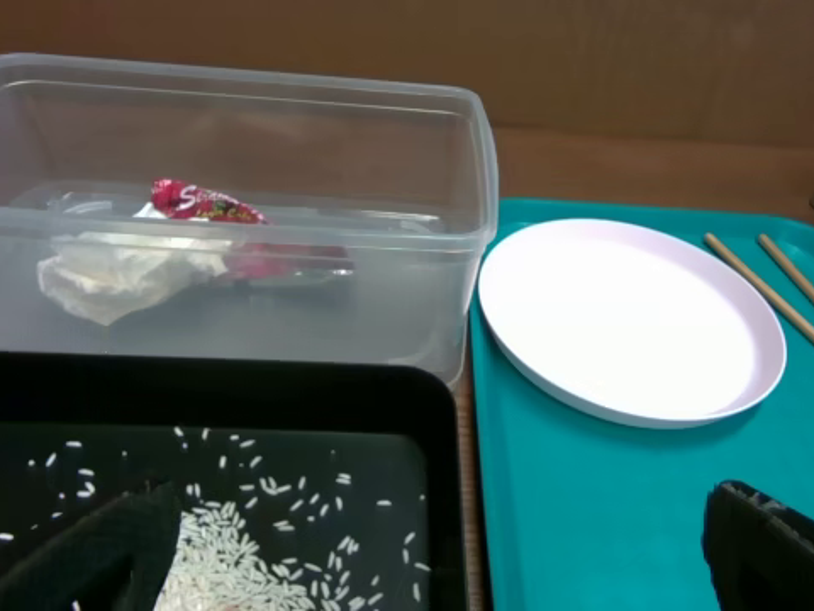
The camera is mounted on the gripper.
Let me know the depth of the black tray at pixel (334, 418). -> 27.0 cm
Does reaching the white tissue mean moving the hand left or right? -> left
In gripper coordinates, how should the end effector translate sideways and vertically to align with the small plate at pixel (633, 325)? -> 12.0 cm right, 9.3 cm down
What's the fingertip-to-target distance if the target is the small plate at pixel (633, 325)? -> 28.4 cm
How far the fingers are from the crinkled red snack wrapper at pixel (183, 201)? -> 30.2 cm
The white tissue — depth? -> 26.2 cm
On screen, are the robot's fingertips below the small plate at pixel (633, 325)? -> yes
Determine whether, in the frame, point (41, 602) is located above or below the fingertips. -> below
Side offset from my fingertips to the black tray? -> 5.3 cm left
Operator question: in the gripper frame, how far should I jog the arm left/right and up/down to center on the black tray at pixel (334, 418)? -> 5.3 cm left, 9.5 cm down
